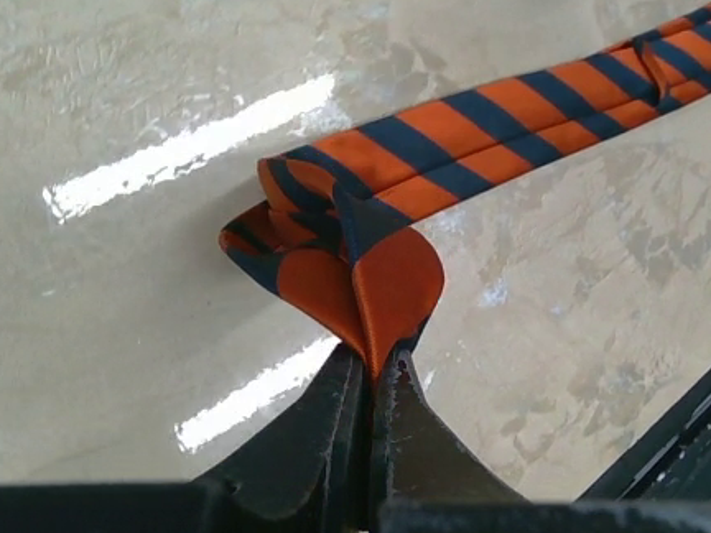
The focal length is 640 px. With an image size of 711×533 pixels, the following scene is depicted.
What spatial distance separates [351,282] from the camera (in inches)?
5.61

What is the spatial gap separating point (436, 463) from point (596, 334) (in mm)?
347

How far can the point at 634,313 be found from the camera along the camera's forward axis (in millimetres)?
412

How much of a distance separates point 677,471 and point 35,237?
404 mm

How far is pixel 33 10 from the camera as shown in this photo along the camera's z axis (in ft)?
0.90

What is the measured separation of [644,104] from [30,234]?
0.37 meters

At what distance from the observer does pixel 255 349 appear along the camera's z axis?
0.31 m

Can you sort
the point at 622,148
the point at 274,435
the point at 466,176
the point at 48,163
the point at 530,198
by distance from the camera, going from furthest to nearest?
the point at 622,148
the point at 530,198
the point at 466,176
the point at 48,163
the point at 274,435

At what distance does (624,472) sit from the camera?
403mm

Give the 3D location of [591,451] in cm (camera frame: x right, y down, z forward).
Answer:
(14.8, 11.6, 39.2)

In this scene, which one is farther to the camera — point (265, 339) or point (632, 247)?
point (632, 247)

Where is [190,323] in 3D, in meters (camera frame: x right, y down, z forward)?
(-0.074, 0.025, 0.297)

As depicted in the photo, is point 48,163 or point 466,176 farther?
point 466,176

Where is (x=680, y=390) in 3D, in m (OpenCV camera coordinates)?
(0.225, 0.086, 0.427)

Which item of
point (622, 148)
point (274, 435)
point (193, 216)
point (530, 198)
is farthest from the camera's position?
point (622, 148)

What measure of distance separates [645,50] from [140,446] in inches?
15.11

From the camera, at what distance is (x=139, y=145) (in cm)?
29.1

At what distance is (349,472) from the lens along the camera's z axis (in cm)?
8.5

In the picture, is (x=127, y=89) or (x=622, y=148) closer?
(x=127, y=89)

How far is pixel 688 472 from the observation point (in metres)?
0.42

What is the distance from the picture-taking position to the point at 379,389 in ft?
0.37

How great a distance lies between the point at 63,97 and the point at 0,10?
4.1cm

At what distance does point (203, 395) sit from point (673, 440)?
0.32m
